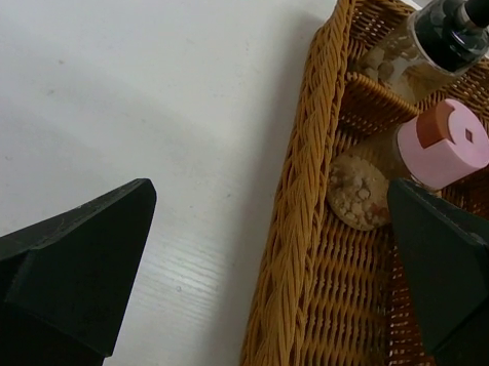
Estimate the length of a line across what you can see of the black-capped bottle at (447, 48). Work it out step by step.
Actual size ≈ 5.9 cm
Endpoints: (416, 11), (465, 70)
Size in pixels = √((465 − 416)² + (70 − 11)²) = 77 px
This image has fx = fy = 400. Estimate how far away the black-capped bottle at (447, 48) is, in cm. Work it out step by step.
Distance from the camera = focal length × actual size / size in pixels = 400 × 5.9 / 77 = 30.6 cm
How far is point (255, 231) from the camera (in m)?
0.27
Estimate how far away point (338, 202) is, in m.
0.29
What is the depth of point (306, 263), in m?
0.21
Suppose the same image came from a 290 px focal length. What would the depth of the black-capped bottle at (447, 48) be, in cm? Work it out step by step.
Distance from the camera = focal length × actual size / size in pixels = 290 × 5.9 / 77 = 22.2 cm
